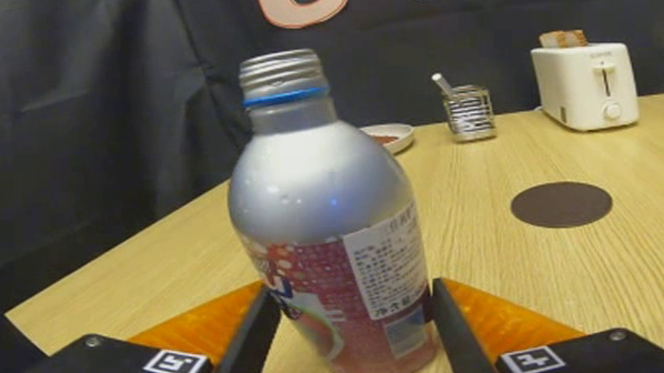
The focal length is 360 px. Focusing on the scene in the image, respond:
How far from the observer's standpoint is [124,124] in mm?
976

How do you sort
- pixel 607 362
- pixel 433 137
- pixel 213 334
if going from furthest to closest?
1. pixel 433 137
2. pixel 213 334
3. pixel 607 362

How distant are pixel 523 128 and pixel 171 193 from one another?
1.033m

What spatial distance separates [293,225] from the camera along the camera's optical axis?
12.1cm

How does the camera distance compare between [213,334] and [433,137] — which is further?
[433,137]

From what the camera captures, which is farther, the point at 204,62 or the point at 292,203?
the point at 204,62

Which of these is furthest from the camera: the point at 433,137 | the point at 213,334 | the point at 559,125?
the point at 433,137

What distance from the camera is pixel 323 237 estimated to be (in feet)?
0.400

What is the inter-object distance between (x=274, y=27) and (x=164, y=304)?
100.9cm

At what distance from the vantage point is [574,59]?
437 millimetres

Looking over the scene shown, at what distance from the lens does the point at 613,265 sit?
22.3cm

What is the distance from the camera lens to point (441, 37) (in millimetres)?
838

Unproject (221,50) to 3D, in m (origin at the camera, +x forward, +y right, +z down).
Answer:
(1.130, -0.386, -0.530)

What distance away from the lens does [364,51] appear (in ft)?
3.140

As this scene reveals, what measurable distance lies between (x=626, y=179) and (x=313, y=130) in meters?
0.394

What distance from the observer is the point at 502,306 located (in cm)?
12.1

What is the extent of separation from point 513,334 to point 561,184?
35.0 centimetres

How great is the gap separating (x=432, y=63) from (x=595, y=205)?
70.5 centimetres

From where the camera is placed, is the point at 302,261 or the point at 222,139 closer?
the point at 302,261

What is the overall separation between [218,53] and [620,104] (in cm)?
117.1

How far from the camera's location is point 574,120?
491 mm

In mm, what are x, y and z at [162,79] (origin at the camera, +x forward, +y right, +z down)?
(1073, -570, -399)

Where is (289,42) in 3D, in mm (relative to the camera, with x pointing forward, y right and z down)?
(1045, -137, -510)
